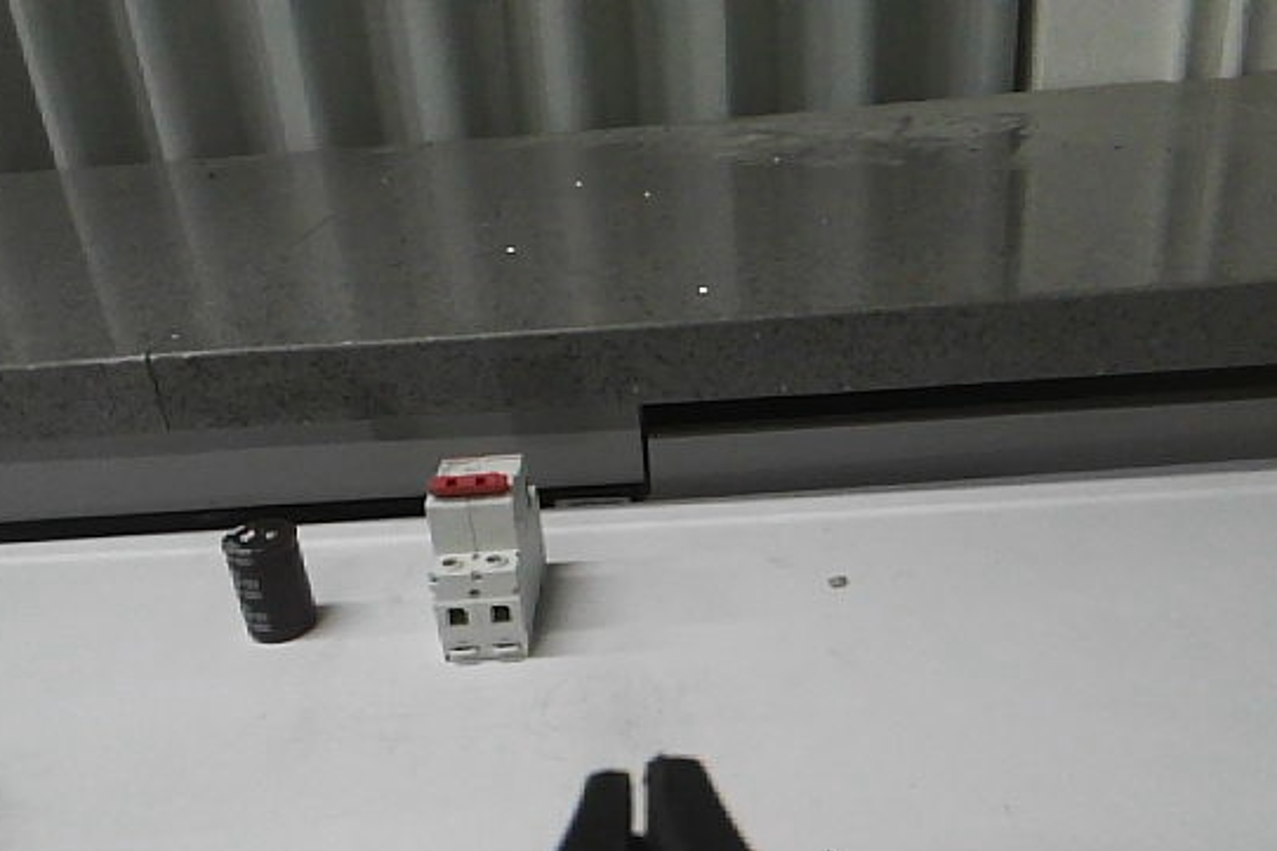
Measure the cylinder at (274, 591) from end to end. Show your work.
Actual size ≈ 5.3 cm
Opposite edges: (253, 521), (289, 638)
Size in pixels = √((289 - 253)² + (638 - 521)²) = 122 px
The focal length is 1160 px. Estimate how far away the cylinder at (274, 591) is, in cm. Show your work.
Distance = focal length · actual size / size in pixels = 1160 · 5.3 / 122 = 50.4 cm
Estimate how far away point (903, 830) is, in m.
0.37
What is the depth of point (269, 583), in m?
0.49
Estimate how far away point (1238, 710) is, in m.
0.41
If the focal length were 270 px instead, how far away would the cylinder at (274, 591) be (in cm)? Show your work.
Distance = focal length · actual size / size in pixels = 270 · 5.3 / 122 = 11.7 cm
